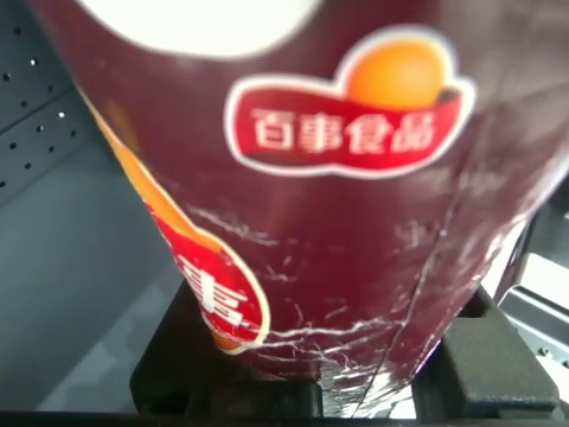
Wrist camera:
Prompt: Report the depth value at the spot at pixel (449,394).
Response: approx. 0.066 metres

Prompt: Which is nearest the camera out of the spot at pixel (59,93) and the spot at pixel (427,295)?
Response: the spot at pixel (427,295)

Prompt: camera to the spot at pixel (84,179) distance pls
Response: approx. 0.354 metres

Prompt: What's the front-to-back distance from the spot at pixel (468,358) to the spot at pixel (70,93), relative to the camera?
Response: approx. 0.271 metres

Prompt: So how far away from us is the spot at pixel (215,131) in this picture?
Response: approx. 0.034 metres

